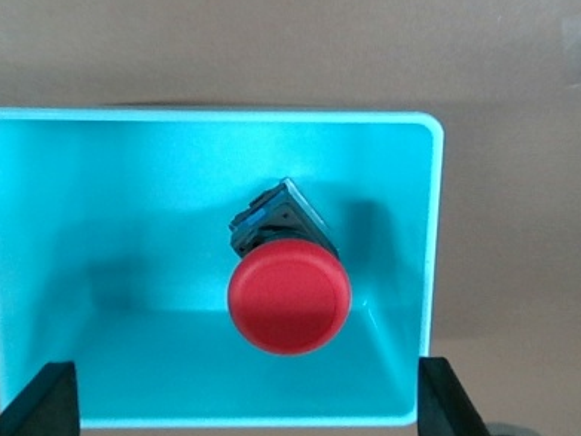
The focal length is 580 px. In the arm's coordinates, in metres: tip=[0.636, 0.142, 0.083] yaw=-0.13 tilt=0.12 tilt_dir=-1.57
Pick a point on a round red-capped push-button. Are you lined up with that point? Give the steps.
Round red-capped push-button: pixel (286, 299)
Spot straight below the gripper: (252, 345)
Error right in the image ≈ 0.011 m
Error up in the image ≈ 0.015 m
Image right, in the arm's axes = (cos(yaw), sin(yaw)) = (cos(-0.13), sin(-0.13)) = (0.992, -0.130)
Image up, in the arm's axes = (-sin(yaw), cos(yaw)) = (0.130, 0.992)
Move = error right × image right + error up × image up = 0.011 × (0.992, -0.130) + 0.015 × (0.130, 0.992) = (0.013, 0.013) m
Target = tip + move = (0.636, 0.142) + (0.013, 0.013) = (0.649, 0.155) m
Distance to move = √(0.013² + 0.013²) = 0.018 m
Lined up (within 0.02 m)? 0.018 < 0.02, so yes
